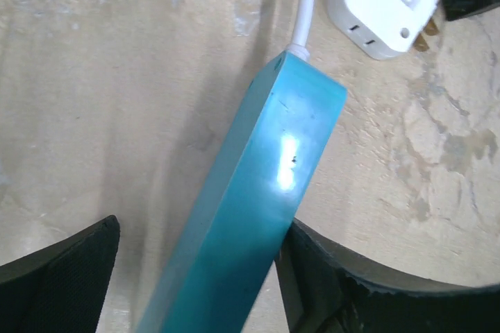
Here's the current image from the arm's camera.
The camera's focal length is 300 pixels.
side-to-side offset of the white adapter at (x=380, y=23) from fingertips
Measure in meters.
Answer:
0.098 m to the right
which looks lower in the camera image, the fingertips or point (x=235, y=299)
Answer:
point (x=235, y=299)
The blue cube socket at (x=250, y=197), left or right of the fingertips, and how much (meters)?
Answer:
0.021 m to the right
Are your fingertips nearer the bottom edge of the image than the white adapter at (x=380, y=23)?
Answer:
yes
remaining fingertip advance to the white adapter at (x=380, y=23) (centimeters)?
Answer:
approximately 8.4 cm
